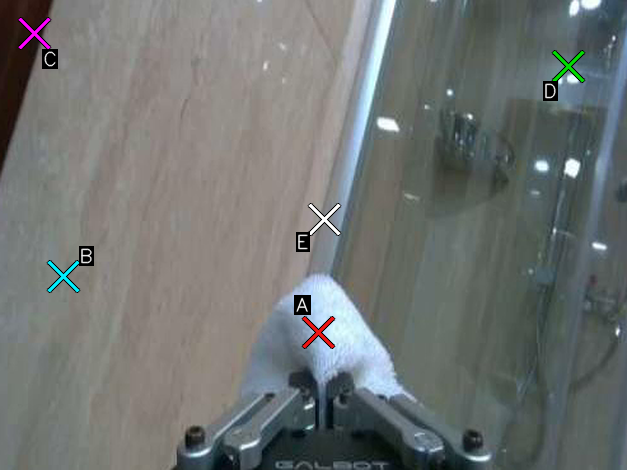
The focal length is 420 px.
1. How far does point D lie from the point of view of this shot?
0.648 meters
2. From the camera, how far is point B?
0.322 meters
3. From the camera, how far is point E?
0.700 meters
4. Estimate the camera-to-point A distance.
0.192 meters
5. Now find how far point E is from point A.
0.511 meters
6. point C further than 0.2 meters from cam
yes
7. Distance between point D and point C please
0.693 meters
